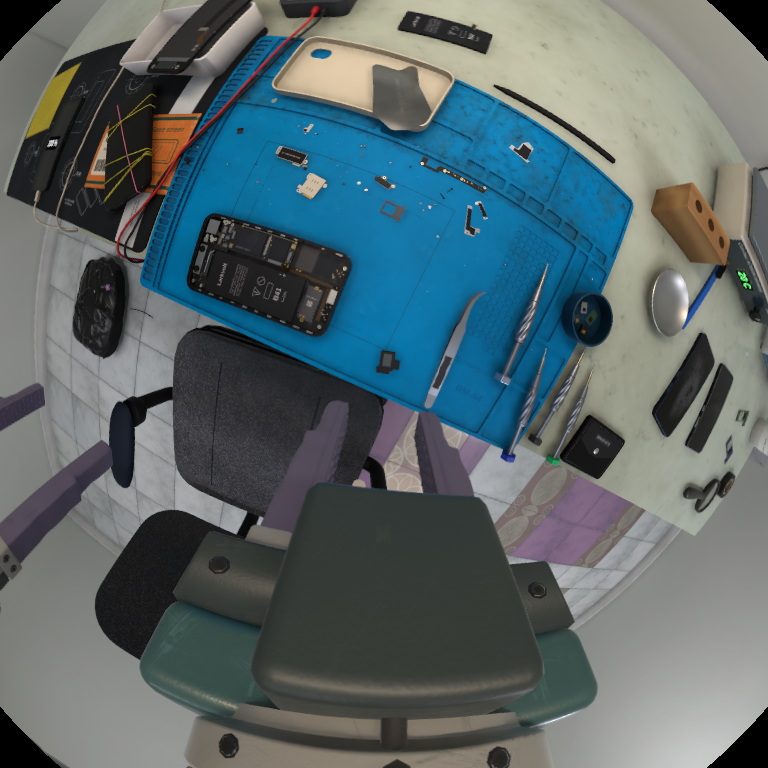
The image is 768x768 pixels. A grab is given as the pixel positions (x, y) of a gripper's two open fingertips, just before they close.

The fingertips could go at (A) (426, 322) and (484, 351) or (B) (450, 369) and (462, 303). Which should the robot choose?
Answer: A

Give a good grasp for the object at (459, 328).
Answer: [[439, 330], [472, 343]]

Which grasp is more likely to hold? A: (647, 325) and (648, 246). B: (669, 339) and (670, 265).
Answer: B

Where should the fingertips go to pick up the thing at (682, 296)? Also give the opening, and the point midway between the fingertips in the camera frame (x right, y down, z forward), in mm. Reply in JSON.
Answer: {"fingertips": [[665, 339], [670, 265]], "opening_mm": 90, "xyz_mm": [335, -96, 233]}

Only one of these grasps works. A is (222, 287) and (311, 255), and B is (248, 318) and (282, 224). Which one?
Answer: B

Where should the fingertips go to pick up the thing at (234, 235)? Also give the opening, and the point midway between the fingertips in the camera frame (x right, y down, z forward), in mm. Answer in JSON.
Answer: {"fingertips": [[246, 318], [280, 223]], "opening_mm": 90, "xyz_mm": [-107, -99, 237]}

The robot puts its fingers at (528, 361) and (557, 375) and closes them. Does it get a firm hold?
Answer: No

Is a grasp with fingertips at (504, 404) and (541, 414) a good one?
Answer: Yes

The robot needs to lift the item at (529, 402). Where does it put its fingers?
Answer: [[510, 404], [537, 411]]

